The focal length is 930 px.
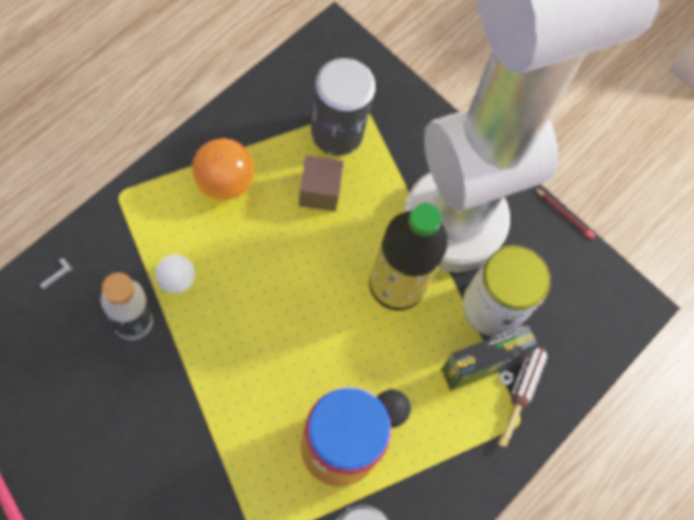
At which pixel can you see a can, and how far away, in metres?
[506,291], 0.985 metres

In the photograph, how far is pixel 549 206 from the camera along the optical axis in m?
1.149

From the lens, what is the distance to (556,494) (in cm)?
177.4

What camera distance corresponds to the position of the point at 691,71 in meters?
2.080

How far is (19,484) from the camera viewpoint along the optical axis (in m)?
0.980

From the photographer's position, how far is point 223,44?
205.1 centimetres

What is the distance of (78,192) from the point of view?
74.80 inches

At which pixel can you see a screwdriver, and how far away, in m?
[523,389], 1.041 m

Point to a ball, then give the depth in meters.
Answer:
(175, 273), 1.030 meters

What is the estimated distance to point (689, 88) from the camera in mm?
2121

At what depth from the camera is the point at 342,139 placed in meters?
1.097

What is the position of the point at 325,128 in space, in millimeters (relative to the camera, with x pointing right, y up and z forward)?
(-25, 153, 1085)
